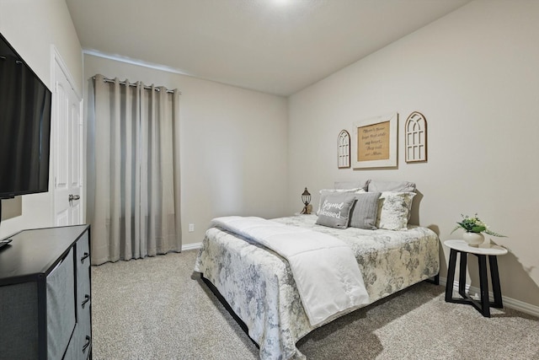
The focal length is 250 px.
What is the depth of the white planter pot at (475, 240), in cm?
206.2
